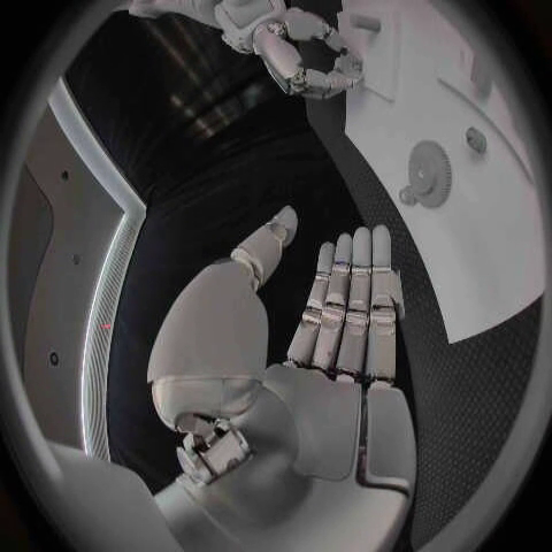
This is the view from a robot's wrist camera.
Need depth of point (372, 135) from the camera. 0.164 m
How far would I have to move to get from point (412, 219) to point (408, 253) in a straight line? 0.039 m
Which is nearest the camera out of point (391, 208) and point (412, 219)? Point (412, 219)
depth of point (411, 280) 0.165 m
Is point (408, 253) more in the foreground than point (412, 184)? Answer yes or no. No
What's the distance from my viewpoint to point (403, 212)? 0.153 m
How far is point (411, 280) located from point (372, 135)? 0.170 m
